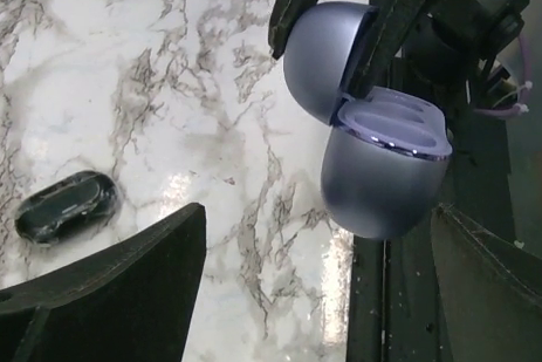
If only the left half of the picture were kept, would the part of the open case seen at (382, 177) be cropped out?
Yes
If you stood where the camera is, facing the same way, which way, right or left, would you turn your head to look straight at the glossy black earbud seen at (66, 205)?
Left
